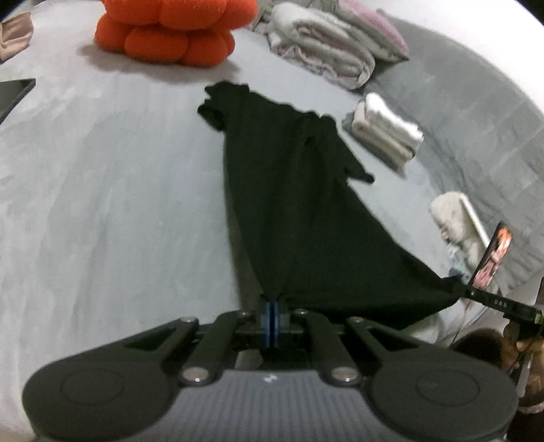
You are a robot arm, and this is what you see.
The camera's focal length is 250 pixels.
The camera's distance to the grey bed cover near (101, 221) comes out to 190 mm.
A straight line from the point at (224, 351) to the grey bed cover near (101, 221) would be 186 mm long.
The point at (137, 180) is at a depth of 233 mm.
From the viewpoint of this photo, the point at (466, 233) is 577 mm away.
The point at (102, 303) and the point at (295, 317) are 144 mm apart.
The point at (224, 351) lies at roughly 73 mm from the camera.
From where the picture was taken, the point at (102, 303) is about 155 mm away.
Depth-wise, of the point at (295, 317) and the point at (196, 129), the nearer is the point at (295, 317).
